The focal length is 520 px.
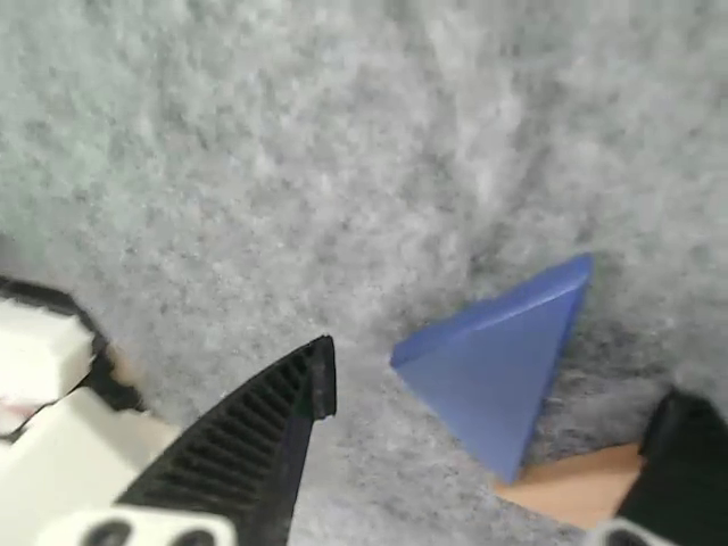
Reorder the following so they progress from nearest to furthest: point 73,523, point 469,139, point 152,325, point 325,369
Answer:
1. point 73,523
2. point 469,139
3. point 325,369
4. point 152,325

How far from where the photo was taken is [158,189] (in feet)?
0.43

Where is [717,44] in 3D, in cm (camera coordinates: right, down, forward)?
(5.0, -3.1, 7.2)

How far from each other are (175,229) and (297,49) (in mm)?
65

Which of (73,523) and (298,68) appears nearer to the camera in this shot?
(73,523)

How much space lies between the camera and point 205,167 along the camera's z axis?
122 millimetres

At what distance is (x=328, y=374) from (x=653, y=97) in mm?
84

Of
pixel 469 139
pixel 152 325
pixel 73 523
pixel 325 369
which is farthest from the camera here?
pixel 152 325

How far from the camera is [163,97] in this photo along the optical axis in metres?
0.12

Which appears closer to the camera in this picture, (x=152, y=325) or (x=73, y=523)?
(x=73, y=523)

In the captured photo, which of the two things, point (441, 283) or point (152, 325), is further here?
point (152, 325)

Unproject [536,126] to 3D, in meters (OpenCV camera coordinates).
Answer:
(0.030, -0.024, 0.087)

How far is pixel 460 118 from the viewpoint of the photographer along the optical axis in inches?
3.60

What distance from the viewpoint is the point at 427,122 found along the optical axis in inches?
3.71

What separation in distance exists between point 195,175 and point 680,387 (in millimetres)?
117

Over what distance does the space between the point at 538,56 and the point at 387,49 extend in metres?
0.03

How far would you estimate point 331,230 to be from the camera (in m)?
0.12

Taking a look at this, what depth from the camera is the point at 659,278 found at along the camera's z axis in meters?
0.10

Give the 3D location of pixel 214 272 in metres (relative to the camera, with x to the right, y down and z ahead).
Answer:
(-0.040, 0.001, 0.144)

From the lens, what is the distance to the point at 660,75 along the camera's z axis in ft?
0.25

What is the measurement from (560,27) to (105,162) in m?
0.11

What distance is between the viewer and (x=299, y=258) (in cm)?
12.7

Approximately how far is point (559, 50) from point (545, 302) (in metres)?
0.04
